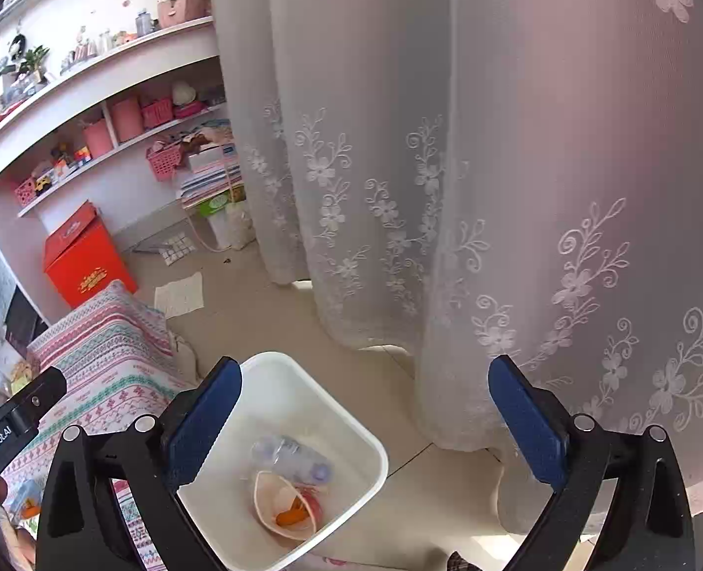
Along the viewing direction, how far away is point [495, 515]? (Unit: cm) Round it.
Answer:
~38 centimeters
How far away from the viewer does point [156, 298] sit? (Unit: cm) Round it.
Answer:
~84 centimeters
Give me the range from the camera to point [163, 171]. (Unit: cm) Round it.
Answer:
~88 centimeters
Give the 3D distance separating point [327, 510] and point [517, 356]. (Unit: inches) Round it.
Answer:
~16 inches
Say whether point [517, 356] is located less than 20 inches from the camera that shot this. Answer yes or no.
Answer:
yes
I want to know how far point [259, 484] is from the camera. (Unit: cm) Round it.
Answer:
~41 centimeters
